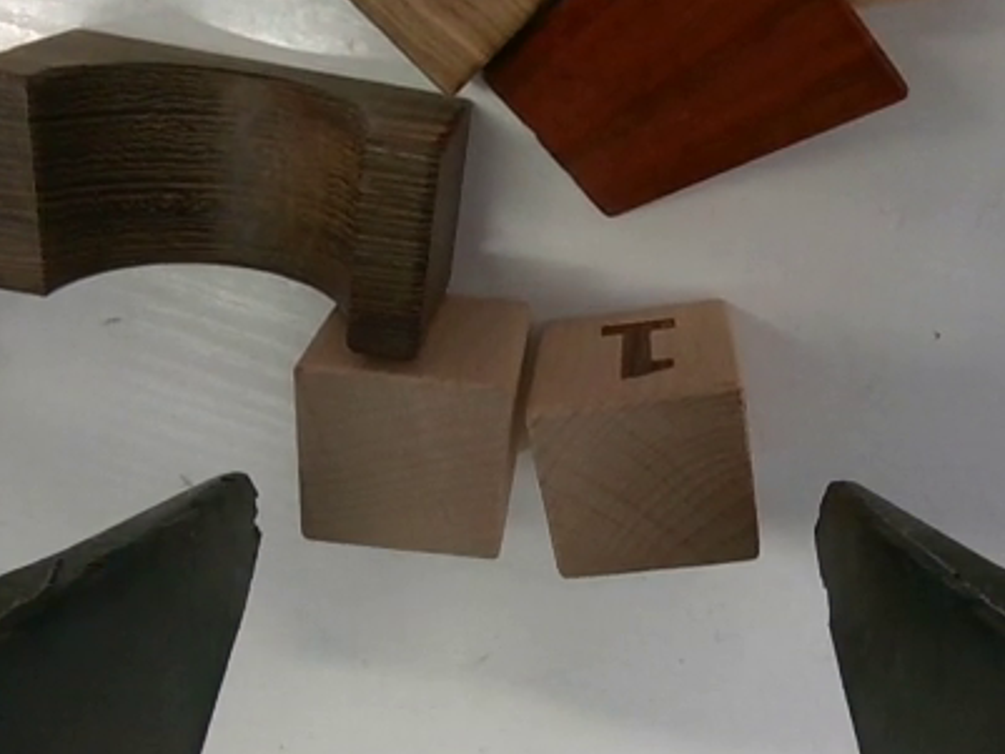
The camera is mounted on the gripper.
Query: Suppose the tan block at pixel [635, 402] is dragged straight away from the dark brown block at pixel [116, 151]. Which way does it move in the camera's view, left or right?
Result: right
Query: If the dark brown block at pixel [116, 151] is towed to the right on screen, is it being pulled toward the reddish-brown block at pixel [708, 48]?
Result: yes
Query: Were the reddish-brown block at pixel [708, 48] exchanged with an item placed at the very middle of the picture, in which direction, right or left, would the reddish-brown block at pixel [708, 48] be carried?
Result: left
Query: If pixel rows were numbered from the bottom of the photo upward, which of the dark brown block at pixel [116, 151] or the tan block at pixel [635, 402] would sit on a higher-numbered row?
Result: the dark brown block
